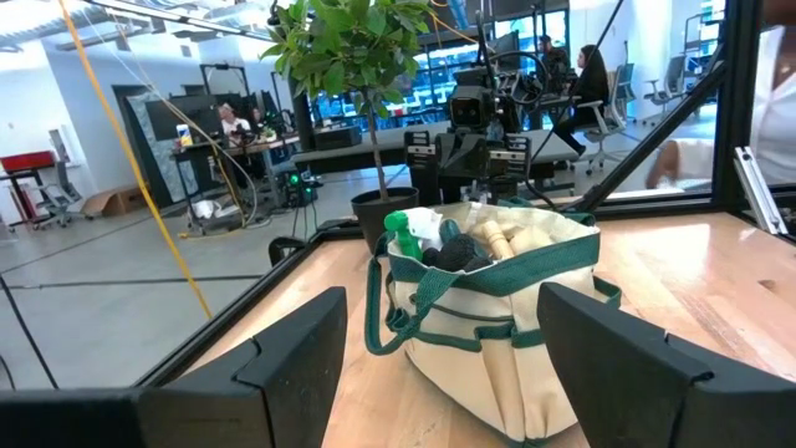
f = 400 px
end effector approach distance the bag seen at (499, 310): 11.5 cm
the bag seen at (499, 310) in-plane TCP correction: right 4.8 cm, then down 7.4 cm
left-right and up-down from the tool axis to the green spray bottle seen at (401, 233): left 1.1 cm, then down 5.6 cm
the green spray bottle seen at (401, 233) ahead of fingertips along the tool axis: 19.8 cm
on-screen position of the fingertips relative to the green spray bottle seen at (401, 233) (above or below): below
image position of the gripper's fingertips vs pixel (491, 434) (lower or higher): higher
